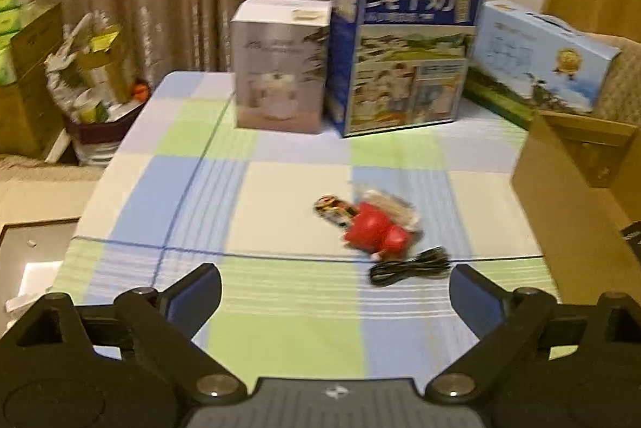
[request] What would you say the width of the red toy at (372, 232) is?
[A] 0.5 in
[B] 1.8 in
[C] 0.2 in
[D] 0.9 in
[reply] [B]
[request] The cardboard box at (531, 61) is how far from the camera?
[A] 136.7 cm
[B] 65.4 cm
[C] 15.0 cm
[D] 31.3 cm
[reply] [B]
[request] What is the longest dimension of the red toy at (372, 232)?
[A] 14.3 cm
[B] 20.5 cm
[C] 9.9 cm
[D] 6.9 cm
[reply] [D]
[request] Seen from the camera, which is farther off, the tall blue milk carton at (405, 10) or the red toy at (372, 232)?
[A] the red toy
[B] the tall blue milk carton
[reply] [B]
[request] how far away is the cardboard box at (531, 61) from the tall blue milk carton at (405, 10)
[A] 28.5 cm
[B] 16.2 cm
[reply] [A]
